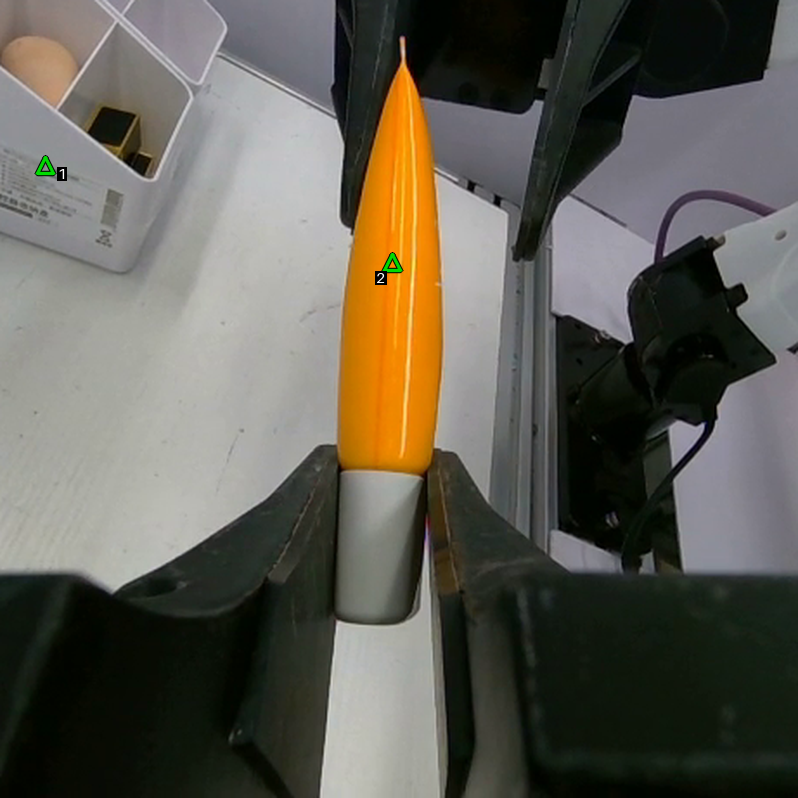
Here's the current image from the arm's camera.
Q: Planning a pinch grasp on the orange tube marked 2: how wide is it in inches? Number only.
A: 0.8
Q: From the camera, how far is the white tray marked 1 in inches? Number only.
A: 12.9
